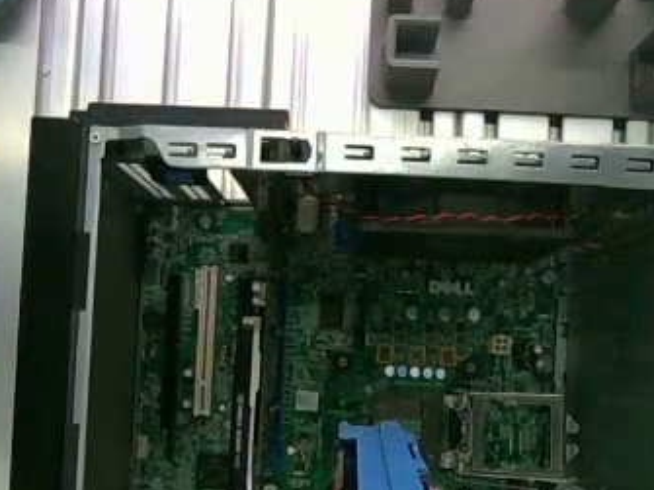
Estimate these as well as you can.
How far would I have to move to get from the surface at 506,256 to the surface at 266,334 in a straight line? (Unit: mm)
Approx. 131 mm.

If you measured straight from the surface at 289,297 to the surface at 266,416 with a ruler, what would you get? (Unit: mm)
Approx. 84 mm.

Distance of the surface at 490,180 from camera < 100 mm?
Nope.

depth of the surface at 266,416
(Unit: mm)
Approx. 394 mm.

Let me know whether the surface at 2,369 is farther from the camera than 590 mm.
Nope.

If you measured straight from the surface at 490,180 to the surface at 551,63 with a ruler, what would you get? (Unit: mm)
Approx. 212 mm.

